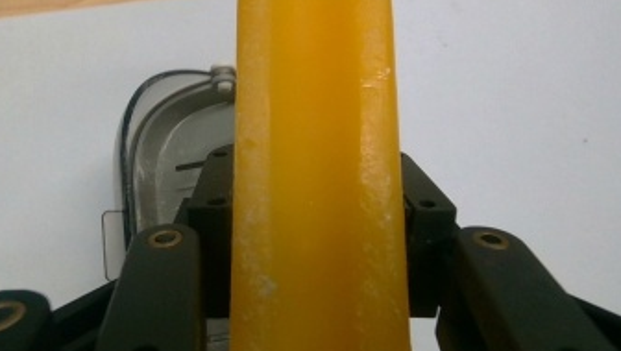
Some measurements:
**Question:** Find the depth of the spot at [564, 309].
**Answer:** Estimated at 6.2 centimetres.

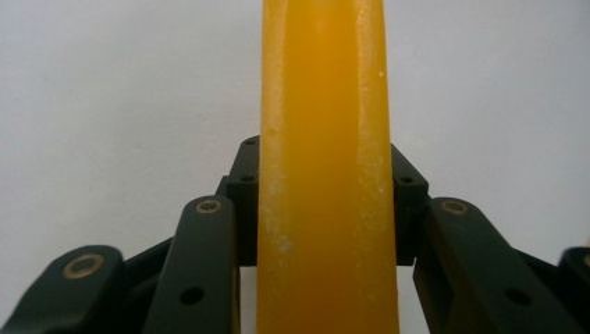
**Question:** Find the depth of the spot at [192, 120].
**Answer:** Estimated at 15.1 centimetres.

